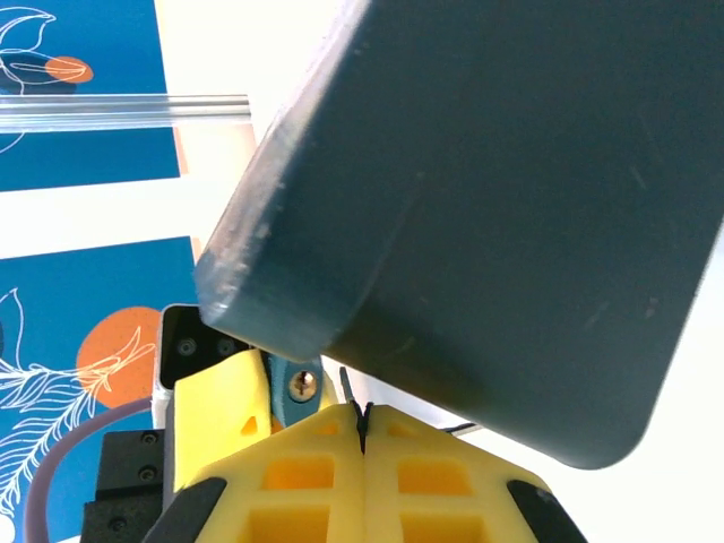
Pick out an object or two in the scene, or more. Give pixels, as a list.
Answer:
- thin dark metal key (345, 382)

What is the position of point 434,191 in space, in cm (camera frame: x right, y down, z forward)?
(1.2, -1.2, 6.7)

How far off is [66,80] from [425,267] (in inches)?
32.46

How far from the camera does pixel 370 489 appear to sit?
0.203 ft

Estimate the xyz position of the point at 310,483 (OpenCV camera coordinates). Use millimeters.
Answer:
(-8, 35, 72)

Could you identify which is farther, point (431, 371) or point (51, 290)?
point (51, 290)

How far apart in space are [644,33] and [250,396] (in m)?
0.121

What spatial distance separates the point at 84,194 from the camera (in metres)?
0.718

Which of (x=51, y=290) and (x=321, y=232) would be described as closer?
(x=321, y=232)

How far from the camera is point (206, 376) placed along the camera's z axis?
136 millimetres

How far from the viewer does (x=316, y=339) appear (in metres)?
0.069

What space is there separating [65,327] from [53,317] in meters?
0.023

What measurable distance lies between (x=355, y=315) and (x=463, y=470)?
2.9 cm

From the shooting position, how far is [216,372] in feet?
0.442

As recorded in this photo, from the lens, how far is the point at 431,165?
0.219ft

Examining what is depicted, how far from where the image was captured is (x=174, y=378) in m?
0.202

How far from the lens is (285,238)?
0.062m

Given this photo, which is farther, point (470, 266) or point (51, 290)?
point (51, 290)
